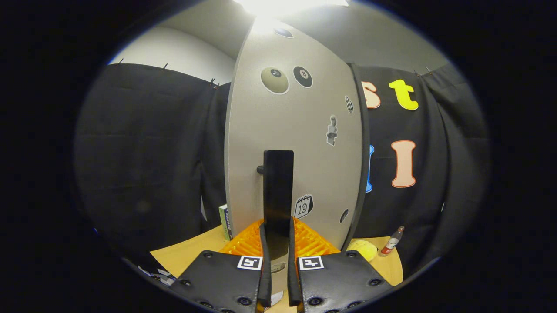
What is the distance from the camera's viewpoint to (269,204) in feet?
0.40

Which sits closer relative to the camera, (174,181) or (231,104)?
(231,104)

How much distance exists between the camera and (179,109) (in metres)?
0.76

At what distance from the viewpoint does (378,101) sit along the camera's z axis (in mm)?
582

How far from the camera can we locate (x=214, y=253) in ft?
0.21

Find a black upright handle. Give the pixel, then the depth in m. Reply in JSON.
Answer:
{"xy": [278, 187], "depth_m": 0.124}

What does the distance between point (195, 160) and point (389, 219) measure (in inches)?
53.57

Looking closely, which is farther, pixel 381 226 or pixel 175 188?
pixel 175 188

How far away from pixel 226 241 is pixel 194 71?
4.938 feet

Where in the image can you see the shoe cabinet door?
(305, 143)

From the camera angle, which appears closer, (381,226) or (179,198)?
(381,226)

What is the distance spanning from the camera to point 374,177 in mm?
632

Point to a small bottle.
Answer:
(391, 241)

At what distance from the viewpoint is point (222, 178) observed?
0.92m

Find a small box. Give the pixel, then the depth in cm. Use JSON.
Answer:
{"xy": [224, 221], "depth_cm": 59.3}

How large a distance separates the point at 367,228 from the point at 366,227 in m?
0.02

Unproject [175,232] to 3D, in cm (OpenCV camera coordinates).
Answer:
(-77.8, 58.4, 68.3)

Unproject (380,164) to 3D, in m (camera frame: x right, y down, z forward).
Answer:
(0.505, 0.016, 0.615)

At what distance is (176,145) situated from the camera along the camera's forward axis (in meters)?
0.78

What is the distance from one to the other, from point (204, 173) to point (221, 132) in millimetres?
378

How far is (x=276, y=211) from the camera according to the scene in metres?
0.12
